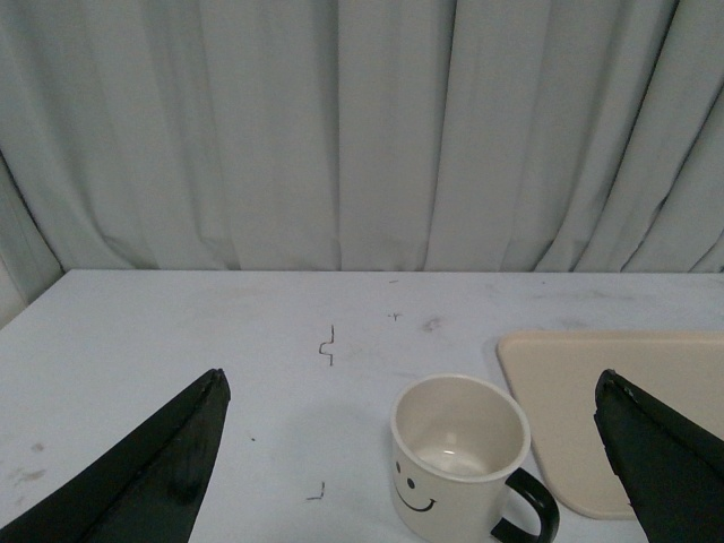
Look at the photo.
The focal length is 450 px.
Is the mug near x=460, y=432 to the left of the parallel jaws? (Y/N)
N.
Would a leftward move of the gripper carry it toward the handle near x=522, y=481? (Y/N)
N.
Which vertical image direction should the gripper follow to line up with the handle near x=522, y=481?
Down.
